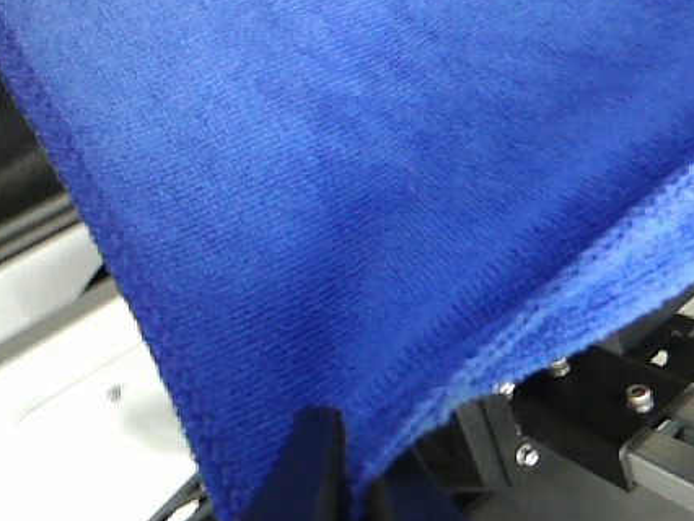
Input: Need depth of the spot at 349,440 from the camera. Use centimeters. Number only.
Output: 10.5
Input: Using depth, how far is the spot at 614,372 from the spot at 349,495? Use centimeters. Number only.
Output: 26.8
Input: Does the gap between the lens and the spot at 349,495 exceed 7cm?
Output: Yes.
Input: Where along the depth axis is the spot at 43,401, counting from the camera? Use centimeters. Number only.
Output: 51.7
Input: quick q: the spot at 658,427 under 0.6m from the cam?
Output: Yes.
